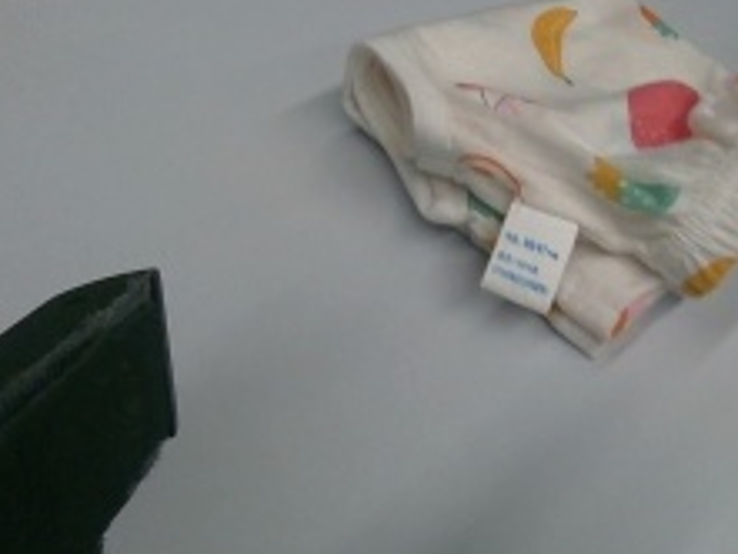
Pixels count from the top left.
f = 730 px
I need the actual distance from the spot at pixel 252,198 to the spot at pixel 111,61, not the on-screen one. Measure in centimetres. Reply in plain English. Estimated: 8.3 cm.
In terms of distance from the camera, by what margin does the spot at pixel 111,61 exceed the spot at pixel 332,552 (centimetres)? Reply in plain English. by 9.9 cm
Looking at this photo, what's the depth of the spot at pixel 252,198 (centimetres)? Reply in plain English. Around 22.8 cm.
